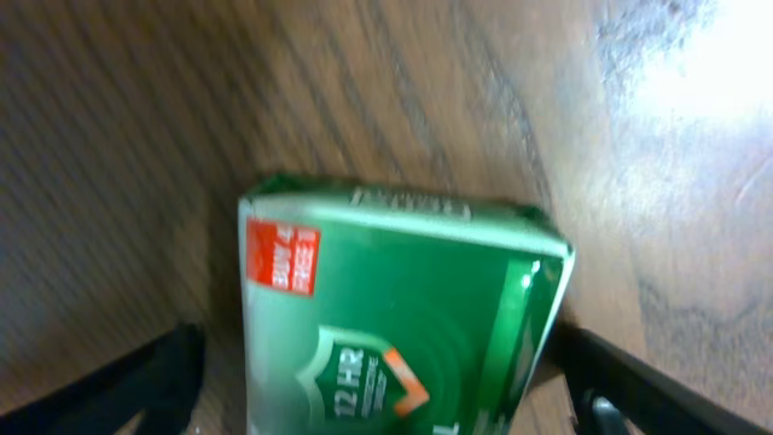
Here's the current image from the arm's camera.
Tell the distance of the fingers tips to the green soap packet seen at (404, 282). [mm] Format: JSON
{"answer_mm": 41}
